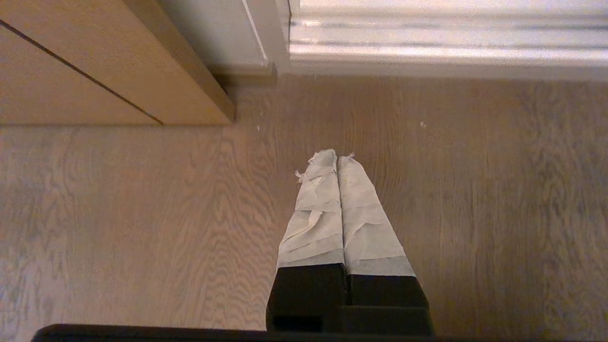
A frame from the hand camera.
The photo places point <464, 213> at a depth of 23.8 inches.
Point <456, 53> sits 23.2 inches from the camera.
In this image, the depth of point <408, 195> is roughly 24.3 inches.
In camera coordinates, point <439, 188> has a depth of 24.2 inches.
